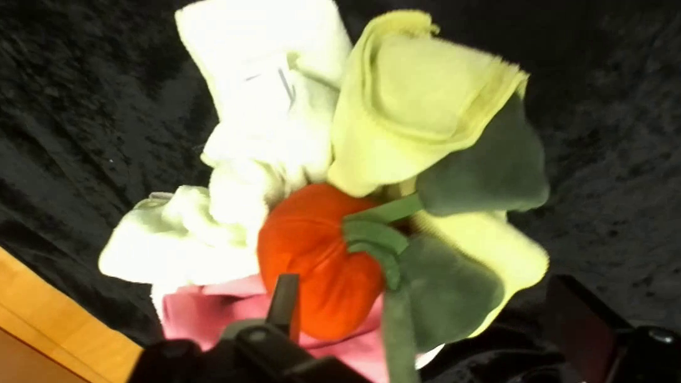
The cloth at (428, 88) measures 6.6 centimeters across.
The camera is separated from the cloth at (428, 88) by 21.3 centimeters.
